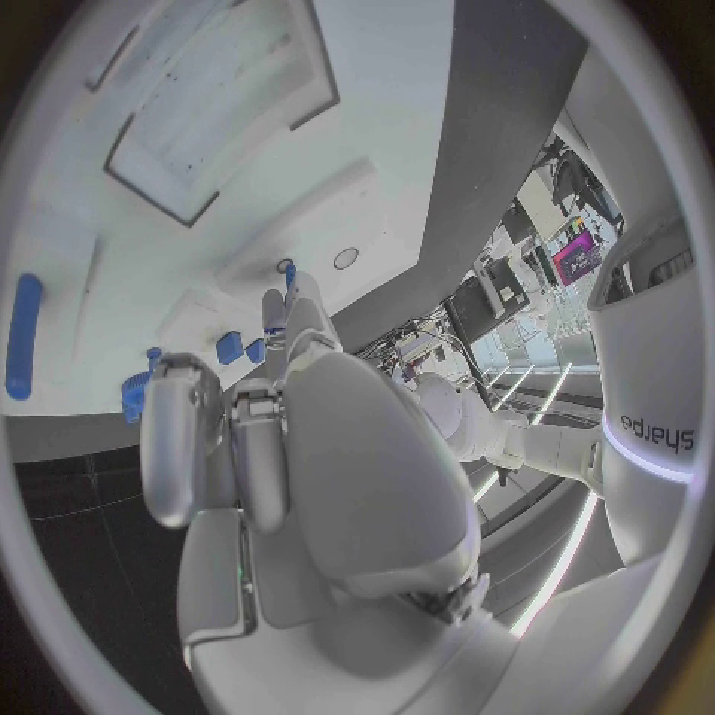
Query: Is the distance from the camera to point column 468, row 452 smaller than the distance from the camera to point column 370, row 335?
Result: yes
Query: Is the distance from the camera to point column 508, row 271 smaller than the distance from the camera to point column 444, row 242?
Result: no
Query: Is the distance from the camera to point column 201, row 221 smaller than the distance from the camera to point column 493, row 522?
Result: yes
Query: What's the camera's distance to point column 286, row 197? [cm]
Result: 8.9 cm
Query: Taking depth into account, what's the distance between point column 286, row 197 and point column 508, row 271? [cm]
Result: 161.0 cm
